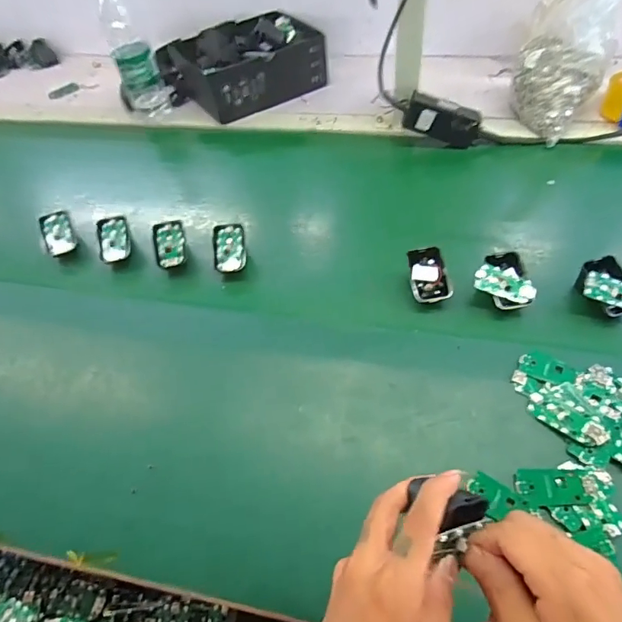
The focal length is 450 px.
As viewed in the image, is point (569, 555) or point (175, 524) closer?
point (569, 555)

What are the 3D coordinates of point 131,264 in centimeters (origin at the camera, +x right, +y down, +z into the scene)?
(-25.8, -6.6, 65.1)

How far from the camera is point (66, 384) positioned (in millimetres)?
525

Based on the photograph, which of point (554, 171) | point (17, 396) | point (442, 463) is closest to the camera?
point (442, 463)

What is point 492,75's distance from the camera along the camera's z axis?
879 millimetres

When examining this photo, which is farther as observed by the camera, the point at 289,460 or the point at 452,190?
the point at 452,190

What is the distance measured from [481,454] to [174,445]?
314 millimetres

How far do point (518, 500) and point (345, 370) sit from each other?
0.682 ft

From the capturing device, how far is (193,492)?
45.8 cm

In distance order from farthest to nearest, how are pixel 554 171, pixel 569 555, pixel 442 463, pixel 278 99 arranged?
1. pixel 278 99
2. pixel 554 171
3. pixel 442 463
4. pixel 569 555

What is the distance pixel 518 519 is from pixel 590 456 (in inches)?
7.97

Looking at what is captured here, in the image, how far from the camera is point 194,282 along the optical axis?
622 mm

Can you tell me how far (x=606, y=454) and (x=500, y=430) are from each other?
0.092m

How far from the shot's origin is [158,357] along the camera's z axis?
1.788ft

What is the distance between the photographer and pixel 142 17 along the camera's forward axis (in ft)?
3.118

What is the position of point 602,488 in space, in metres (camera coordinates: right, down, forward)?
(0.259, 0.157, 0.396)

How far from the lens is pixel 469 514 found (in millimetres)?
280

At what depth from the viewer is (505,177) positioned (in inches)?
29.97

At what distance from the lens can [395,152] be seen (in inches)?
32.16

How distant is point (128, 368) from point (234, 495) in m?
0.199

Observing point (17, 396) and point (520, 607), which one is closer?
point (520, 607)

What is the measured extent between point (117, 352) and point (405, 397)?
1.138ft

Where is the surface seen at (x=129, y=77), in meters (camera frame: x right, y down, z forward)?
(-0.316, -0.407, 0.794)
